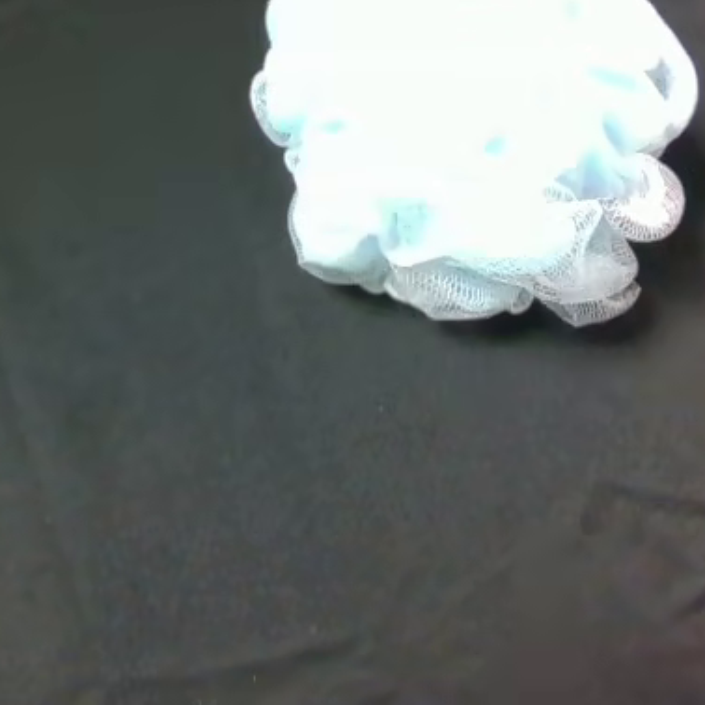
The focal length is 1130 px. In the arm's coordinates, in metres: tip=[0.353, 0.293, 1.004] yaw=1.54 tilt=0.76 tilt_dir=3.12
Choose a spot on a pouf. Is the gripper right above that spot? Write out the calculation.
Pouf: pixel (476, 101)
Going straight down, the gripper lands at: (244, 638)
Error right in the image ≈ 0.069 m
Error up in the image ≈ 0.144 m
Image right, in the arm's axes = (cos(yaw), sin(yaw)) = (cos(1.54), sin(1.54)) = (0.031, 1.000)
Image up, in the arm's axes = (-sin(yaw), cos(yaw)) = (-1.000, 0.031)
Move = error right × image right + error up × image up = 0.069 × (0.031, 1.000) + 0.144 × (-1.000, 0.031) = (-0.142, 0.073) m
Target = tip + move = (0.353, 0.293) + (-0.142, 0.073) = (0.211, 0.366) m
Distance to move = √((-0.142)² + 0.073²) = 0.160 m
Lined up (within 0.02 m)? 0.160 ≥ 0.02, so no
